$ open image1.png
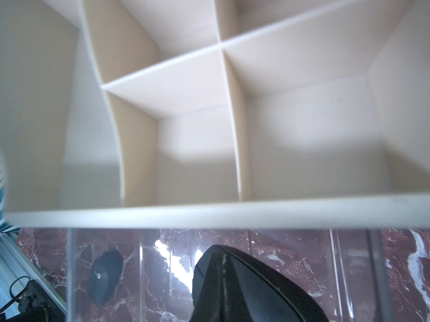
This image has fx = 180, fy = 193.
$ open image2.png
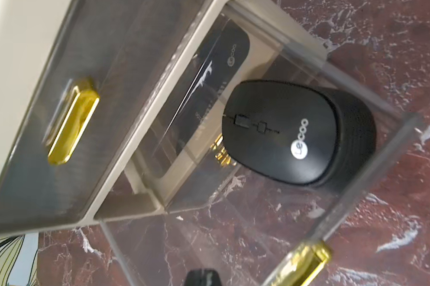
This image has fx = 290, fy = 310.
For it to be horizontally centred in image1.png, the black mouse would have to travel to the right.
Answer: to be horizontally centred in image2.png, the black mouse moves left.
